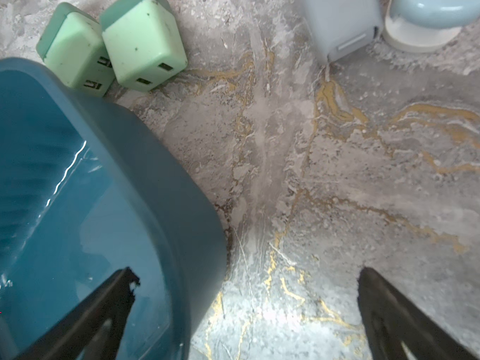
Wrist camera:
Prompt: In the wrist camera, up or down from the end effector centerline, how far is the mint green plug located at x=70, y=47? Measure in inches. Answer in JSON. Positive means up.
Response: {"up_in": 2.9}

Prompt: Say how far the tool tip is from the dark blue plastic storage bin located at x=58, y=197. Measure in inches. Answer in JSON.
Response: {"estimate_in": 7.1}

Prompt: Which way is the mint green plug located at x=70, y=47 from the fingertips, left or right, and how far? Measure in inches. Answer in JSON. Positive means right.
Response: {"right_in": -4.6}

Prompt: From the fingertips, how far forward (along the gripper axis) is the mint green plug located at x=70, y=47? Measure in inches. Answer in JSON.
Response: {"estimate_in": 4.0}

